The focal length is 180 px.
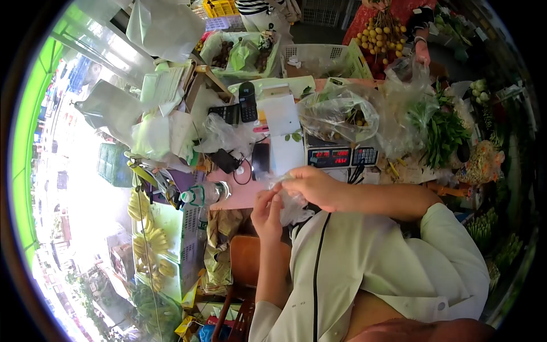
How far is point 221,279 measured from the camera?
40.65 inches

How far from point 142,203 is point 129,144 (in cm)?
89.9

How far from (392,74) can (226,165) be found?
835 mm

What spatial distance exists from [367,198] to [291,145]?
486 millimetres

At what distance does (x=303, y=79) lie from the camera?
810 mm

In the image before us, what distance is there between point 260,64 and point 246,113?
0.408 m

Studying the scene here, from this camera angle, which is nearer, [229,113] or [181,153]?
[181,153]

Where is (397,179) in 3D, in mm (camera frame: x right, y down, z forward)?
(581, 36, 728)

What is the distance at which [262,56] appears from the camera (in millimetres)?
900

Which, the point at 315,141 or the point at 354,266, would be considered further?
the point at 315,141

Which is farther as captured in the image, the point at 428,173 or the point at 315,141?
the point at 428,173

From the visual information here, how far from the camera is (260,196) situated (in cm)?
43.5

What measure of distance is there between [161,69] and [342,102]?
0.590 meters

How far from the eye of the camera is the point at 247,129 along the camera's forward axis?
2.496 feet

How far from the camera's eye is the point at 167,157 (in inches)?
18.00

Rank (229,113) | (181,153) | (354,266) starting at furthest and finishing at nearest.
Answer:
(229,113) > (181,153) > (354,266)

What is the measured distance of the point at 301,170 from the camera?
0.351 metres

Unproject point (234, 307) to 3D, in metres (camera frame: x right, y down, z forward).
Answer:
(-0.348, 1.048, 1.020)

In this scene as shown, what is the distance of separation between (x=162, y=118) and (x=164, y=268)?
122.5 cm

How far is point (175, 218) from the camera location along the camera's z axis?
1.053 metres

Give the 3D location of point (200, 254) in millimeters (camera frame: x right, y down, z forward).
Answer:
(-762, 791, 1419)

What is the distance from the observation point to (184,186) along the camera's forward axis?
56.8 centimetres

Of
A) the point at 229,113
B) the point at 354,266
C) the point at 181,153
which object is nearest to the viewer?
the point at 354,266
